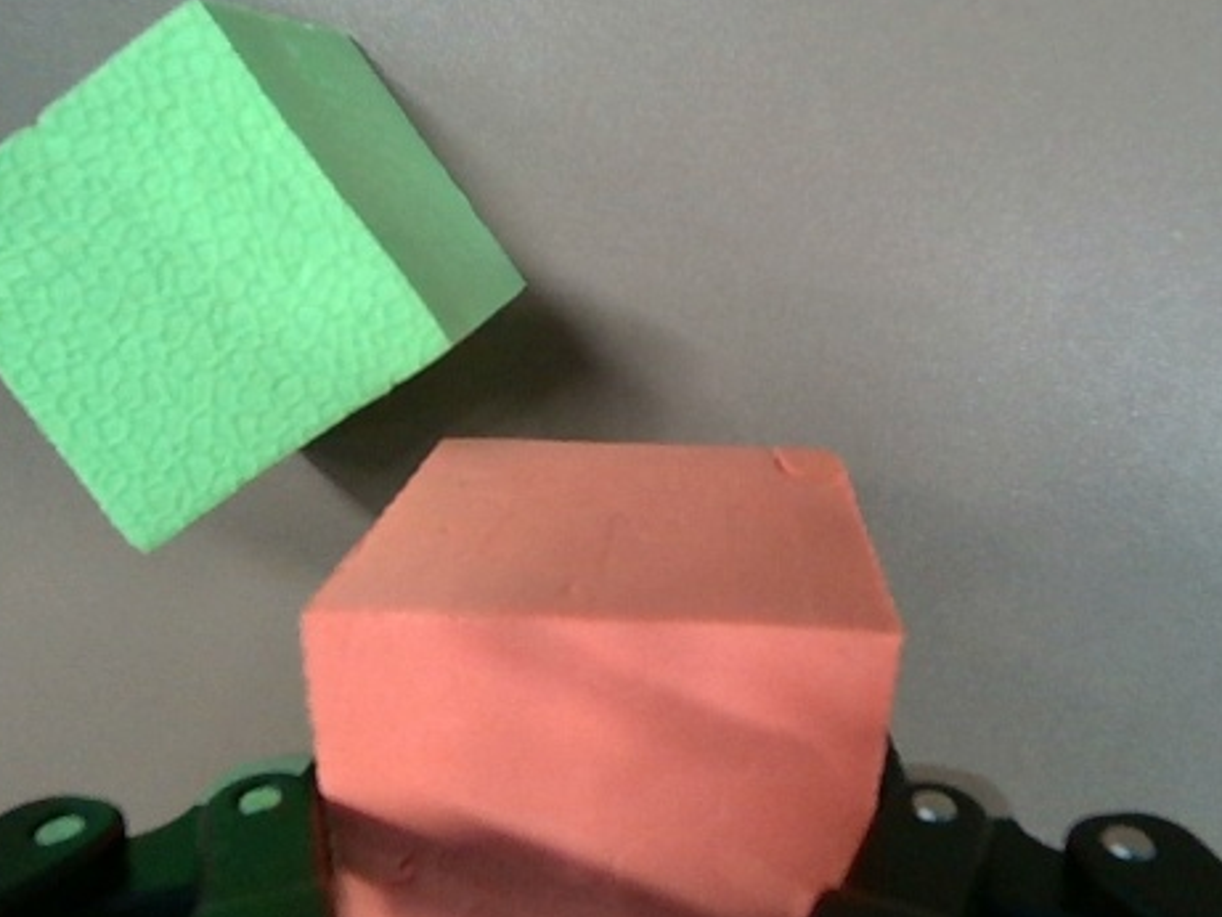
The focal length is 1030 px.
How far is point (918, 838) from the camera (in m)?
0.108
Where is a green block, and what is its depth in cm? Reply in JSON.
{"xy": [194, 300], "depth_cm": 14.9}
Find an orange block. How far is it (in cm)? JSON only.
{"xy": [603, 740], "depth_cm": 10.9}
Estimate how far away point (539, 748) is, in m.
0.109
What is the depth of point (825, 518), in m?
0.133
